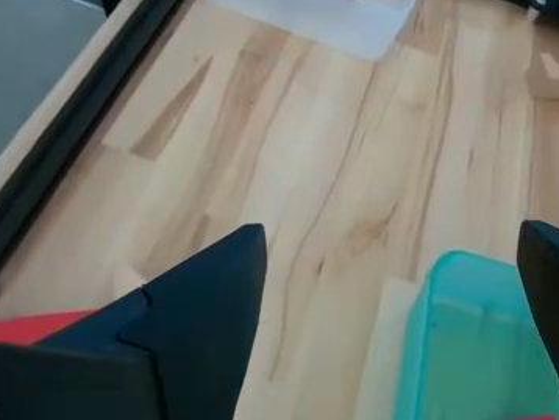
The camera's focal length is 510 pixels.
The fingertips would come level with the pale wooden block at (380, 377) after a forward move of 15.2 centimetres.
